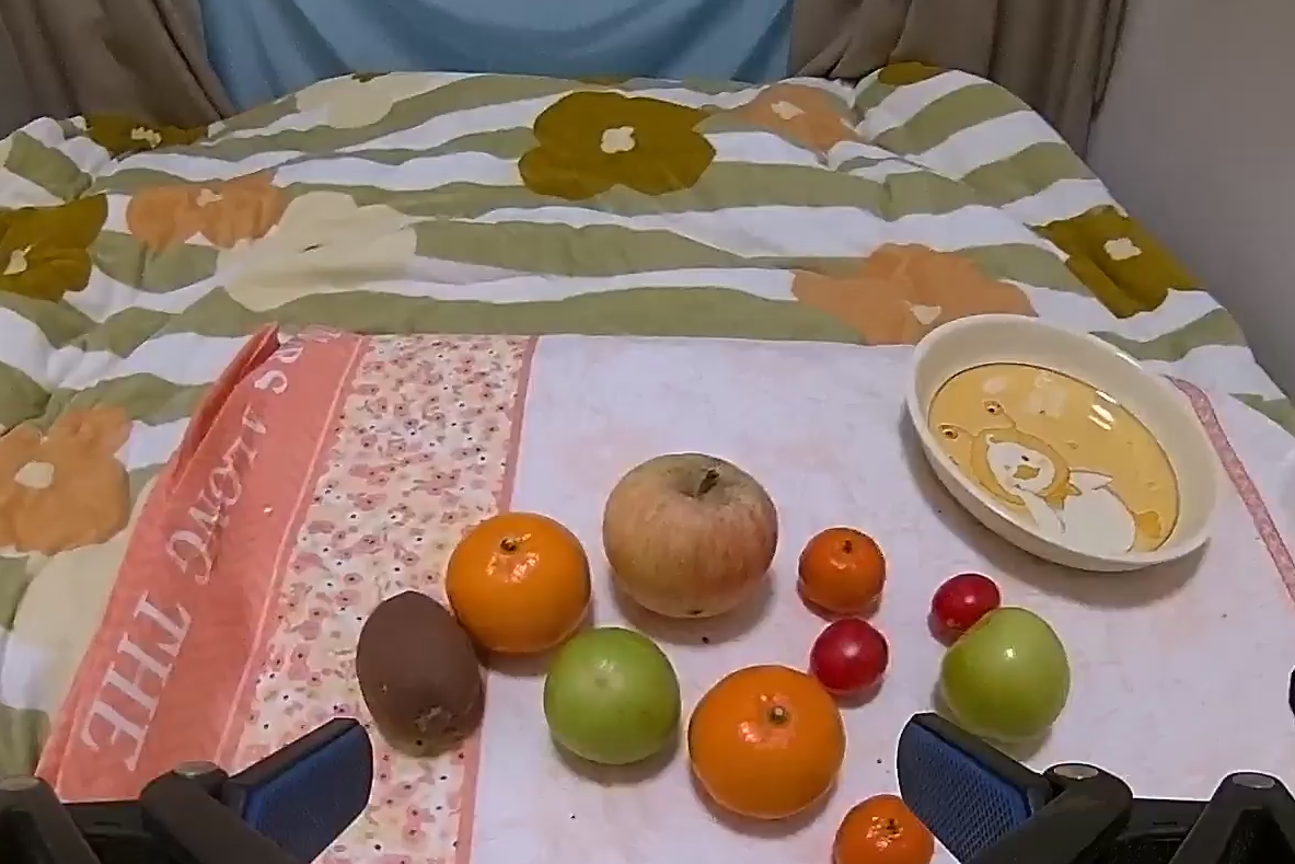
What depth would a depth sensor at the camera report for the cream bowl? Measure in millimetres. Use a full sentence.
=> The estimated depth of the cream bowl from the camera is 454 mm.
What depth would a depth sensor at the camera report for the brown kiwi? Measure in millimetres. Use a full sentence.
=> The estimated depth of the brown kiwi from the camera is 302 mm.
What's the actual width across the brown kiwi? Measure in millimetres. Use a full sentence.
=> A grasp on the brown kiwi requires a jaw opening of about 48 mm.
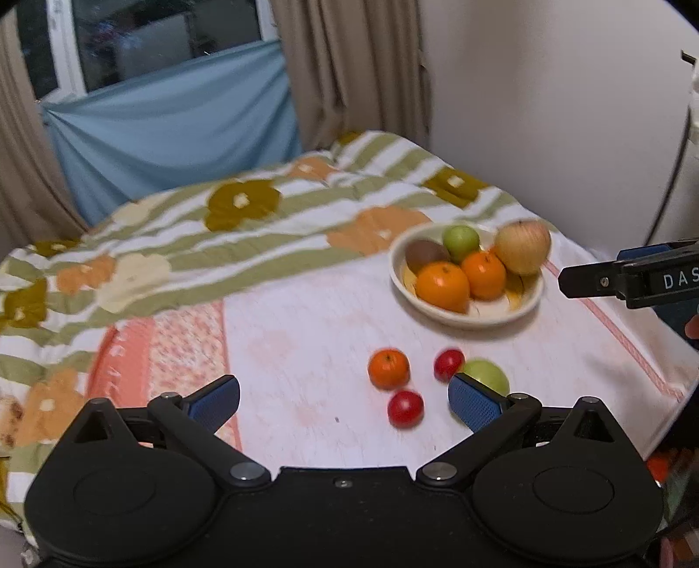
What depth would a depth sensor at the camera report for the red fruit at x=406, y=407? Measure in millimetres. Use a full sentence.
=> The estimated depth of the red fruit at x=406, y=407 from the camera is 263 mm.
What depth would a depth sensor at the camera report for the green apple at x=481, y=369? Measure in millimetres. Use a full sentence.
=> The estimated depth of the green apple at x=481, y=369 from the camera is 253 mm.
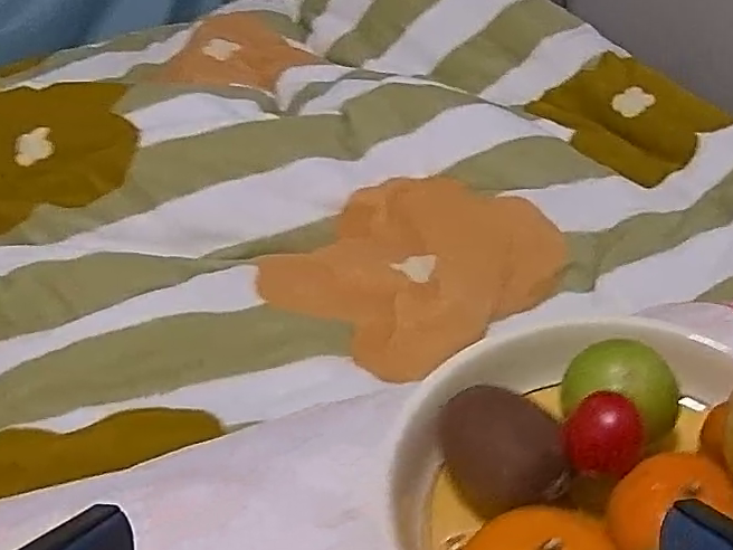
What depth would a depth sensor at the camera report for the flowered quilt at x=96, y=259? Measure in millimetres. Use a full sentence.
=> The estimated depth of the flowered quilt from the camera is 757 mm.
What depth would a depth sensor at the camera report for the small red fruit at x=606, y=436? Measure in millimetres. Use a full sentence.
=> The estimated depth of the small red fruit at x=606, y=436 from the camera is 304 mm.
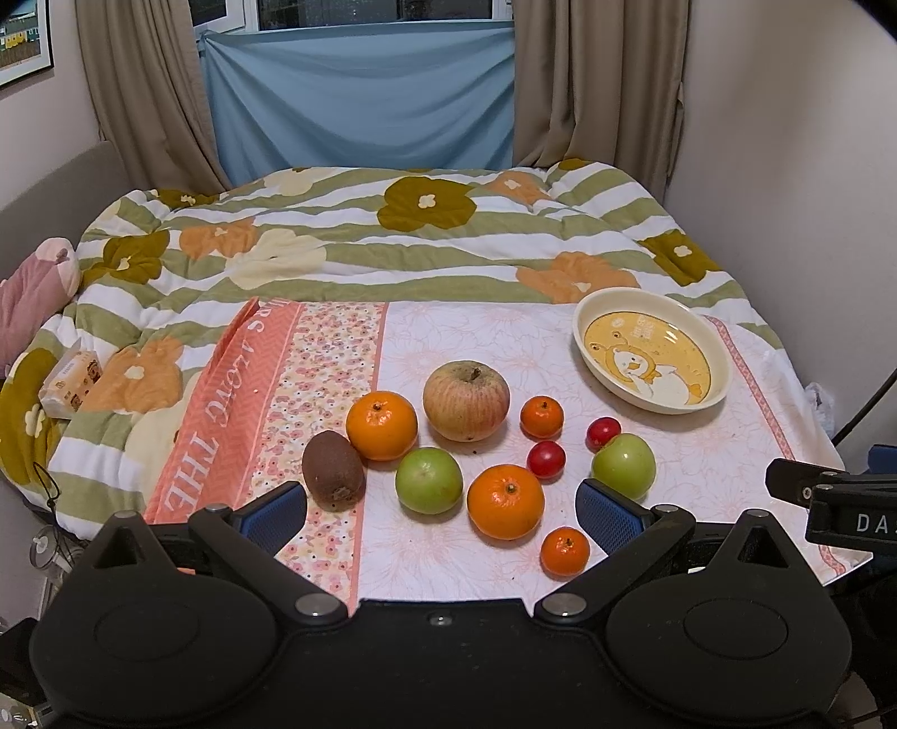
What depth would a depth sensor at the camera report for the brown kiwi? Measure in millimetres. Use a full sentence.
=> The estimated depth of the brown kiwi from the camera is 316 mm.
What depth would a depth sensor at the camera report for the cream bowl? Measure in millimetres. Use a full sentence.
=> The estimated depth of the cream bowl from the camera is 479 mm.
